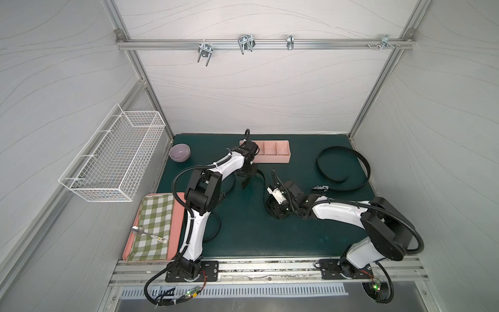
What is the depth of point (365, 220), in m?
0.465
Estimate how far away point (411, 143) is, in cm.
81.6
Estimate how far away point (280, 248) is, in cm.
80.9
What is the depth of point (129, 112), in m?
0.775
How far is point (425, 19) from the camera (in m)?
0.748
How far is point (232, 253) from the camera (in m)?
0.802
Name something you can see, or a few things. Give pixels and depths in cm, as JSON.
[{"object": "white wire basket", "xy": [112, 166], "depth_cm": 69.4}, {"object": "black belt right side", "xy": [322, 188], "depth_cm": 95.6}, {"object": "metal spoon", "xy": [136, 230], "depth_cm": 82.8}, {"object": "horizontal aluminium rail", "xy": [122, 44], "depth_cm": 78.2}, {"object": "green checked cloth", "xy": [156, 213], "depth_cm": 89.5}, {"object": "purple bowl", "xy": [179, 152], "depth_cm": 110.2}]
